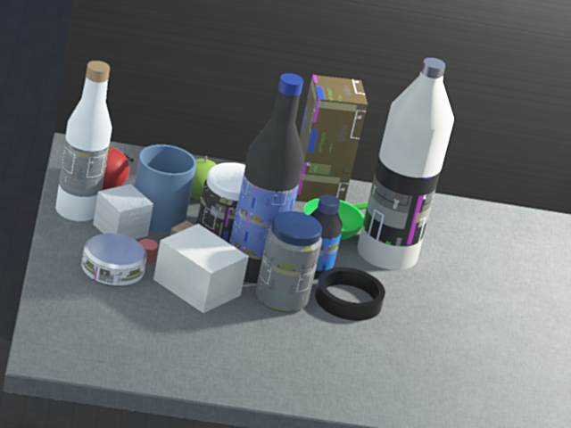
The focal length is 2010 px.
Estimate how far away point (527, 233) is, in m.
3.006
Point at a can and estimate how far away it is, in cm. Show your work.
Position in the image: (114, 259)
Edge pixels: (82, 254), (145, 265)
Size in the image = √((145 - 82)² + (265 - 254)²) = 64 px
Real size ≈ 8.5 cm
Distance from the camera = focal length · real size / size in the image = 2010 · 8.5 / 64 = 267.0 cm
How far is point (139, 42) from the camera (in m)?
3.304
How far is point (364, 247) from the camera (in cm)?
285.5
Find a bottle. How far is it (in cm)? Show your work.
Position in the image: (269, 176)
Edge pixels: (243, 172), (298, 183)
Size in the image = √((298 - 243)² + (183 - 172)²) = 56 px
Real size ≈ 7.4 cm
Distance from the camera = focal length · real size / size in the image = 2010 · 7.4 / 56 = 265.6 cm
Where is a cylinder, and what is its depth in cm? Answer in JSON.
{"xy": [150, 250], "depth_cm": 273.7}
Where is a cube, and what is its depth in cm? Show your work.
Position in the image: (123, 212)
Edge pixels: (96, 205), (151, 214)
Size in the image = √((151 - 96)² + (214 - 205)²) = 56 px
Real size ≈ 7.7 cm
Distance from the camera = focal length · real size / size in the image = 2010 · 7.7 / 56 = 276.4 cm
